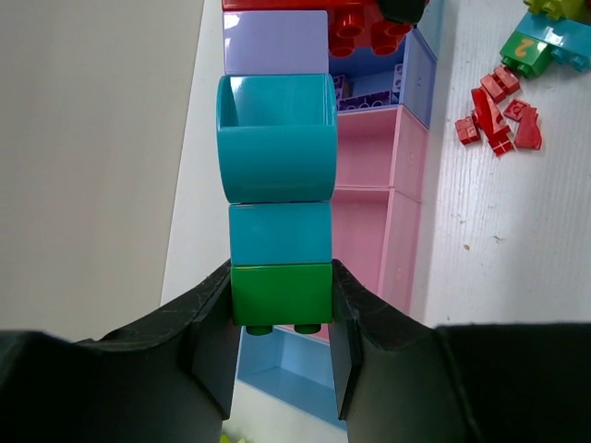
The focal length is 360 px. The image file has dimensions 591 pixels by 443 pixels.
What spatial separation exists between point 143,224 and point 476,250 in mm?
496

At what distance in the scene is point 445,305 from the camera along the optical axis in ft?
1.14

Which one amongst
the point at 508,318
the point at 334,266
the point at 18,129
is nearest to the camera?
the point at 334,266

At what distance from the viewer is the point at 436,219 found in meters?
0.36

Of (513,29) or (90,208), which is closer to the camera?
(513,29)

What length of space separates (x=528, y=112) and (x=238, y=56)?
0.30 meters

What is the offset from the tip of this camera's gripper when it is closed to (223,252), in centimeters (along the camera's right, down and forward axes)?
(-10.6, 2.3, 39.8)

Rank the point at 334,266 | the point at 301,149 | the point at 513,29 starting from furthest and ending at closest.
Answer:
the point at 513,29
the point at 334,266
the point at 301,149

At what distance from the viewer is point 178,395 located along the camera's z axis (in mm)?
69

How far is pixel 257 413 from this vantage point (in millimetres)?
477

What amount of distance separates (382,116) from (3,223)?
0.47 metres

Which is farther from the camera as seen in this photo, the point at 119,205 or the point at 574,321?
the point at 119,205

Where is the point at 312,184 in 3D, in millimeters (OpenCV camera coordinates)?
(4, -12, 102)

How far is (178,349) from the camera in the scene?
0.07 m

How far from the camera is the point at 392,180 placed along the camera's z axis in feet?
1.02

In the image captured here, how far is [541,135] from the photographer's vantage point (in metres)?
0.31

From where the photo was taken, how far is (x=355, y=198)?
398 millimetres

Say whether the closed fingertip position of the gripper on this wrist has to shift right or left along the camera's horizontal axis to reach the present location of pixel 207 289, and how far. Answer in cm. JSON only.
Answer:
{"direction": "left", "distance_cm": 2.1}

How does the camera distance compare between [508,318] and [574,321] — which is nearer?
[574,321]

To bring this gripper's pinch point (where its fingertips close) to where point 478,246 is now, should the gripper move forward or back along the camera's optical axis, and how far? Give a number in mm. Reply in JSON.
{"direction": "forward", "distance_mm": 186}

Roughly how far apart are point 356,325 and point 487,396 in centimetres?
5.0

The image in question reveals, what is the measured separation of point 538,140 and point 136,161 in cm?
53.9

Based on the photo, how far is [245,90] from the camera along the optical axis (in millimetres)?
107

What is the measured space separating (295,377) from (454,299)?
0.20 m

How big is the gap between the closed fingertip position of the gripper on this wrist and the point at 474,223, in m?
0.26

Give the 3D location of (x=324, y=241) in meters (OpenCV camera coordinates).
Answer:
(0.008, 0.004, 0.111)

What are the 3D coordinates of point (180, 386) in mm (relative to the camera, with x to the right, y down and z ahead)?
(-23, 31, 70)
